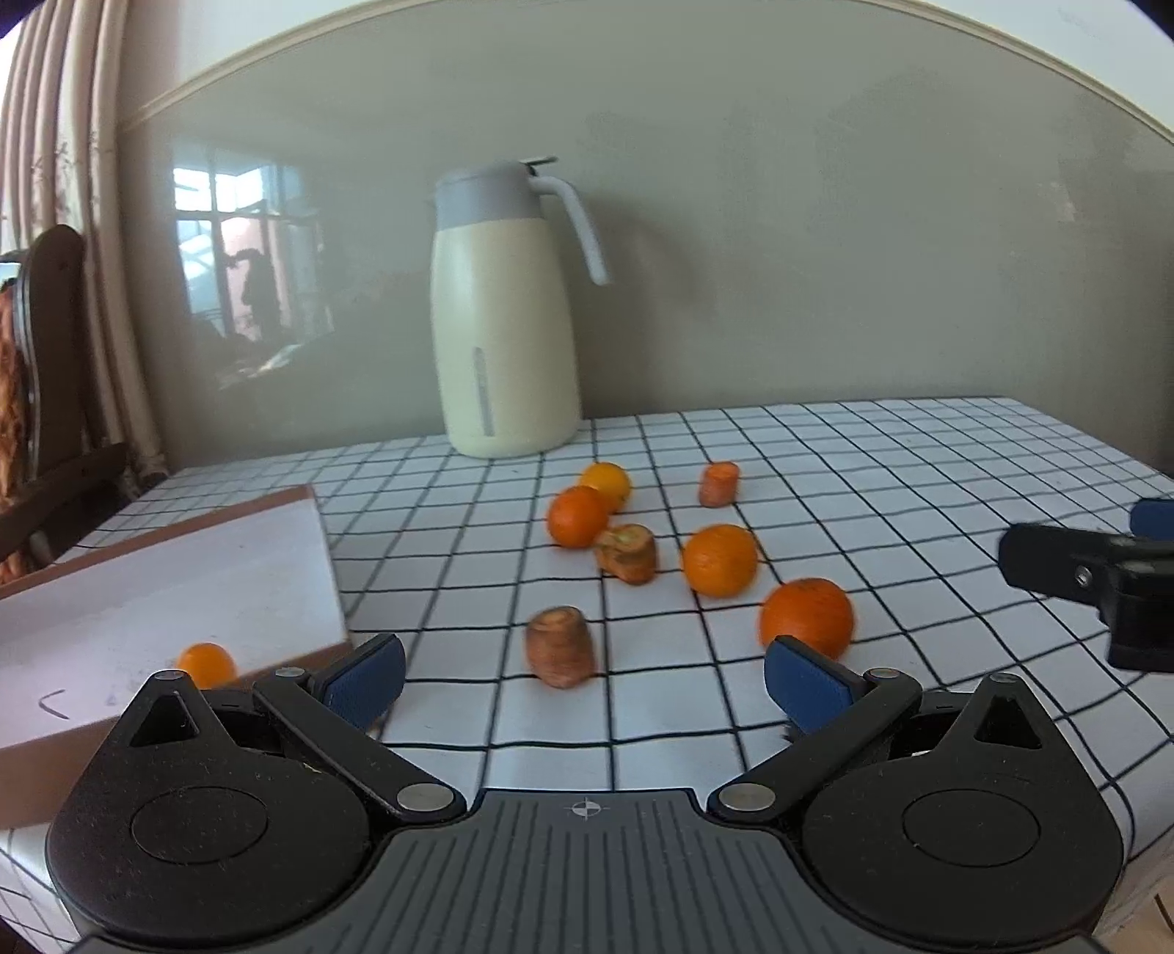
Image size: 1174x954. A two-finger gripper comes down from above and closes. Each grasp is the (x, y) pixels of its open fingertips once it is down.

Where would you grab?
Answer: [[578, 567], [679, 561]]

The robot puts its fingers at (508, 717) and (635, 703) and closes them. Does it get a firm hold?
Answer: No

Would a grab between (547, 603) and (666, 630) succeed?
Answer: No

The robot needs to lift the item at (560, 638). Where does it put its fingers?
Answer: [[506, 669], [620, 652]]

